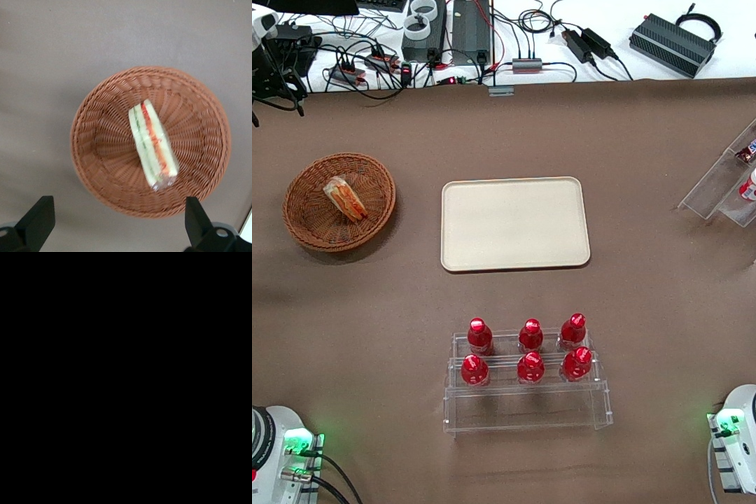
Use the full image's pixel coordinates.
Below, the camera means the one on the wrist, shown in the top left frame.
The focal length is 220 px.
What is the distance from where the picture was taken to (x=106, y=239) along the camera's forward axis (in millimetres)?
520

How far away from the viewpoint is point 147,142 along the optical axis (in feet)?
1.196

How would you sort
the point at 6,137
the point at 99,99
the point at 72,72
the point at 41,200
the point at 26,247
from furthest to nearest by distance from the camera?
the point at 6,137, the point at 72,72, the point at 99,99, the point at 41,200, the point at 26,247

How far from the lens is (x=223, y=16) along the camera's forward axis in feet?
1.287

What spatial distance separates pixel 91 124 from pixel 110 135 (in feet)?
0.144

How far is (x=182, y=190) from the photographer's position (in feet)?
1.462

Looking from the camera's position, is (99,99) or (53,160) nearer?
(99,99)

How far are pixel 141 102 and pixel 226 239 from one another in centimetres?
34.1

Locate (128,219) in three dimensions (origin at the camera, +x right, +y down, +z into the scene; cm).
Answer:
(0.7, 21.2, 50.4)

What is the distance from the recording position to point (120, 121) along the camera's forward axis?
436mm

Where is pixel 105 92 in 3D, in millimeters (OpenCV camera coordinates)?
(-36, -59, 397)

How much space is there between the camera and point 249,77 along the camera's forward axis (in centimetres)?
41.2

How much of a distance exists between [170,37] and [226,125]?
18.9cm

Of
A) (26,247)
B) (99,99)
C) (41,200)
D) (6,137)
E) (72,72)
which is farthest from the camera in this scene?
(6,137)

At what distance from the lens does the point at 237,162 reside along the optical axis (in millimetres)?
453

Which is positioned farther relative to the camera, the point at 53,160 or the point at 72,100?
the point at 53,160

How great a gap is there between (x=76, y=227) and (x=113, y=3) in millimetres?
480

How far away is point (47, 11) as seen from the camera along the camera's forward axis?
417mm

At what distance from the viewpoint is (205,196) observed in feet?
1.363

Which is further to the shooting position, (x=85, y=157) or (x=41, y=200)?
(x=85, y=157)

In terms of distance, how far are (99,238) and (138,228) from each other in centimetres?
9.5

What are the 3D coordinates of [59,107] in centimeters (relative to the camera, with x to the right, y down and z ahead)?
(-13.4, -3.7, 45.7)

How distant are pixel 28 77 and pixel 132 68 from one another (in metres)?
0.216
